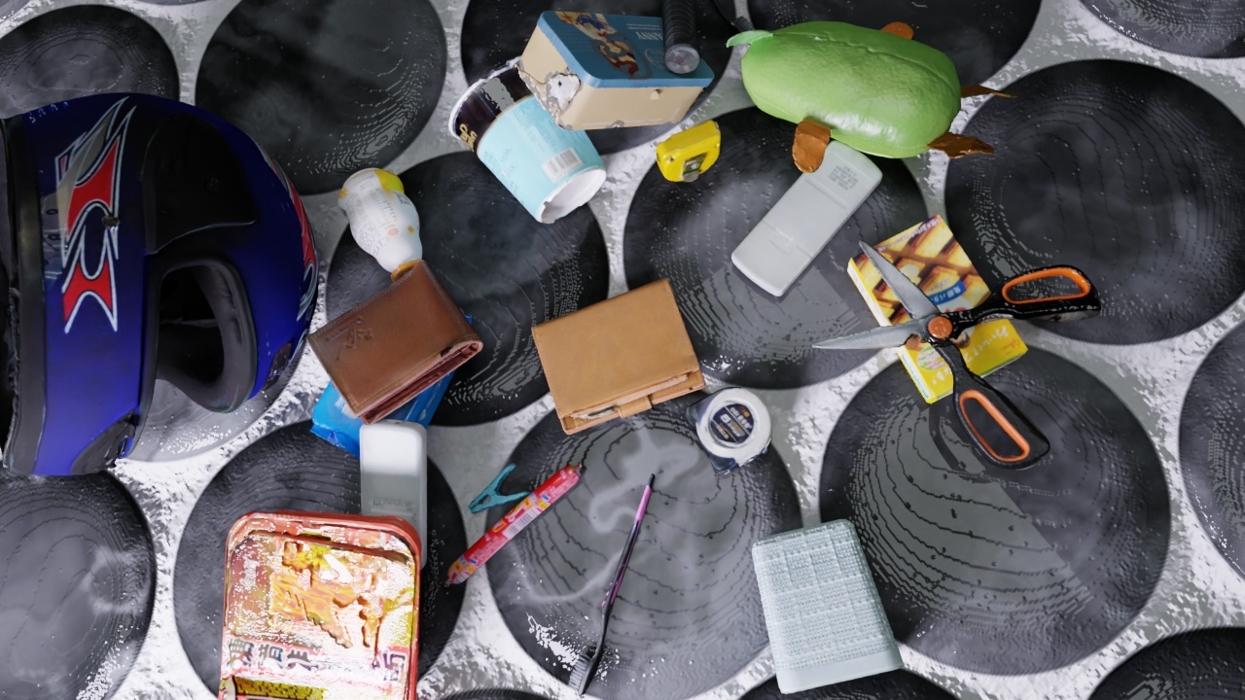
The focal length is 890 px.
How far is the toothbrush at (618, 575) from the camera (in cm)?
74.5
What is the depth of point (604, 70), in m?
0.758
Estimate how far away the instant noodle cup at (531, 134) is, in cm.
81.1
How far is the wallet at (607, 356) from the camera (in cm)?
78.3
